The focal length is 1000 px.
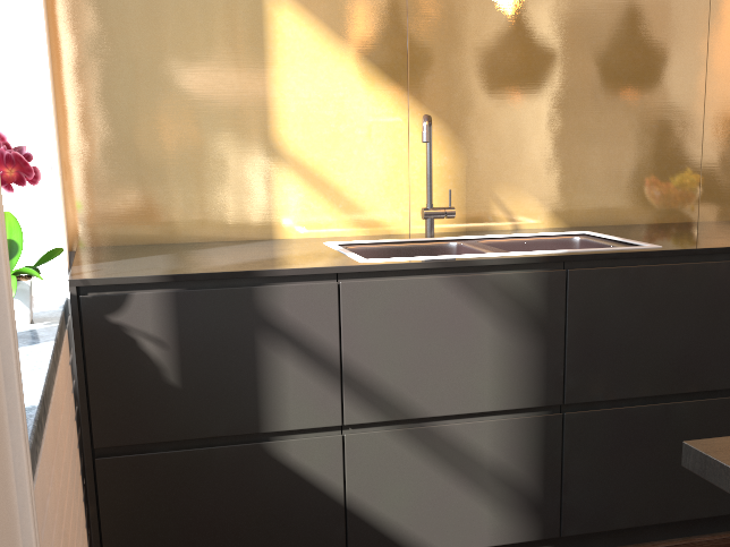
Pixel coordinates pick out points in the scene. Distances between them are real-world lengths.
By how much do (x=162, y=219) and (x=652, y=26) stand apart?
68.5 inches

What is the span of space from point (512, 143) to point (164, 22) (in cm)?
115

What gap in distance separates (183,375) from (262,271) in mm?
323

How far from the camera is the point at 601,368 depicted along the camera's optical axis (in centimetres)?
276

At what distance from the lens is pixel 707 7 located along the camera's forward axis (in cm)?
346

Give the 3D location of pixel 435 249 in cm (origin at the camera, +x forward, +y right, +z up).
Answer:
(311, 22, 7)

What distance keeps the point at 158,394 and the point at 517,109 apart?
1573 mm

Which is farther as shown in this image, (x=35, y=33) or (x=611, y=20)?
(x=611, y=20)

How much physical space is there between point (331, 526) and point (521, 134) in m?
1.48

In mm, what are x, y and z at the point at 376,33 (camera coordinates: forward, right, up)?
(3202, 40, 740)

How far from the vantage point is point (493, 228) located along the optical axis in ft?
11.1

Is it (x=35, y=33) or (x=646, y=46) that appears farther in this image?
(x=646, y=46)

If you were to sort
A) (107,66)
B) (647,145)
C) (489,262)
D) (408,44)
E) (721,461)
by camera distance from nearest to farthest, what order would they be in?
(721,461), (489,262), (107,66), (408,44), (647,145)

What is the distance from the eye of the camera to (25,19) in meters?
2.52

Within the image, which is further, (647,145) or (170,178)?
(647,145)

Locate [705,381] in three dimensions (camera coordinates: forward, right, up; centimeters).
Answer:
(285, 99, -31)

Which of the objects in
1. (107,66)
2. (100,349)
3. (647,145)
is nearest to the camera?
(100,349)

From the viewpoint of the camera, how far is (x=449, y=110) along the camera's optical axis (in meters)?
3.29

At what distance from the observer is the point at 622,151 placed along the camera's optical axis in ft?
11.3

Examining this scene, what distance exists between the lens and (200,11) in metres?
3.07

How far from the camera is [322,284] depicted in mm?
2539

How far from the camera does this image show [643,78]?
3.44 meters

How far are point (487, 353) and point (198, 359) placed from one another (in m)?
0.76
